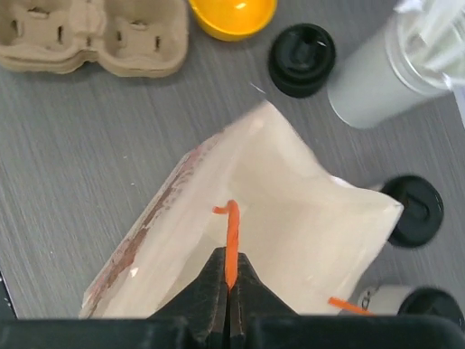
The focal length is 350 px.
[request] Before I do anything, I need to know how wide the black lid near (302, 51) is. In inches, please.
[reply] 3.2
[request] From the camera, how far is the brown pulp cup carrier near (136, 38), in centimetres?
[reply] 43.0
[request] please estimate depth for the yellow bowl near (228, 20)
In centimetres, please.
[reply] 45.6
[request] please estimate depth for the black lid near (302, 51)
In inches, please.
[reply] 18.2
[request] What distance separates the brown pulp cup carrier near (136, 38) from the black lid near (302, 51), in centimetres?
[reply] 21.2
